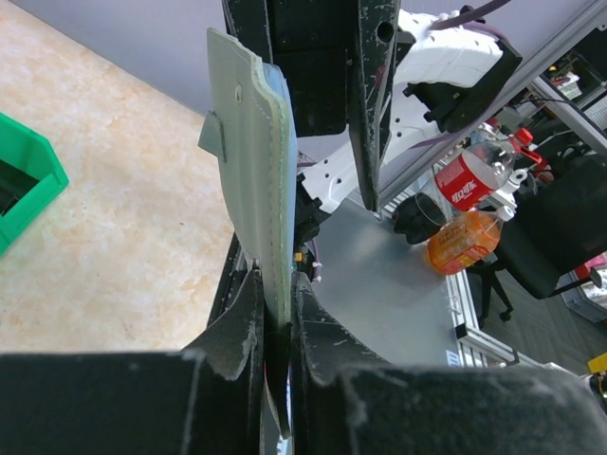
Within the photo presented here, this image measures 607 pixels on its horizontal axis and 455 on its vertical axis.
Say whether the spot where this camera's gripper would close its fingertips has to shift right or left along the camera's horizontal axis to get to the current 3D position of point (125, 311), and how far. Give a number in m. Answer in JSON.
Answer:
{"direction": "left", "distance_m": 0.213}

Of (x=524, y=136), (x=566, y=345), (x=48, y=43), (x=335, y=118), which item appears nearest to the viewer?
(x=335, y=118)

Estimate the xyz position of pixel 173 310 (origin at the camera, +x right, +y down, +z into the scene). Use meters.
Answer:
(-0.174, 0.111, 0.537)

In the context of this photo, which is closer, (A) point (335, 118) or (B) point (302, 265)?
(A) point (335, 118)

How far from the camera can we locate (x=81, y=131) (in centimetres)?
61.4

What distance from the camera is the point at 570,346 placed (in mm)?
3224

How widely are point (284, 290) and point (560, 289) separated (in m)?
2.932

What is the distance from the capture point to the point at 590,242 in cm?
248.8

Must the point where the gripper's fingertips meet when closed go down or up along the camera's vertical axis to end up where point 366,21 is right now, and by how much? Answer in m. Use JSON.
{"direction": "up", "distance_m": 0.112}

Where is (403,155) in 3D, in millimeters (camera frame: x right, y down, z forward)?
(217, -157, 911)

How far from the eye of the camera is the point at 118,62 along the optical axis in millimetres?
810

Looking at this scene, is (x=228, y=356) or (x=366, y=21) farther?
(x=366, y=21)

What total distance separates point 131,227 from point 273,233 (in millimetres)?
514

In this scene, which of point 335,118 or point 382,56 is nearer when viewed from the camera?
point 382,56

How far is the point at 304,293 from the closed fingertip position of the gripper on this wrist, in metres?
0.027

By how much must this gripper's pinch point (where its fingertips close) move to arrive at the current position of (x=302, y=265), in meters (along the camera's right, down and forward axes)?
(0.005, 0.049, 0.582)

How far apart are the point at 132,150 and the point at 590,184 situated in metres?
2.711

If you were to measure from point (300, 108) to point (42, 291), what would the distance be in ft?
1.304

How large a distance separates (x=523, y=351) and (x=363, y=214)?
235.4cm

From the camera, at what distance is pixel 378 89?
0.190m

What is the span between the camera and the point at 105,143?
0.630m

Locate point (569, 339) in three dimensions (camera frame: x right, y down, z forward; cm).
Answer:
(205.5, 87.0, 327.2)

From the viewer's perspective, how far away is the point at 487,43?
1.470ft

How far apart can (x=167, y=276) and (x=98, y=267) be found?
91 millimetres

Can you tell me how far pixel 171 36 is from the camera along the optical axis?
0.771 meters

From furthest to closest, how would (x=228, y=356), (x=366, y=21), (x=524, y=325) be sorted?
(x=524, y=325) → (x=366, y=21) → (x=228, y=356)

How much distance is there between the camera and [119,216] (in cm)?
57.0
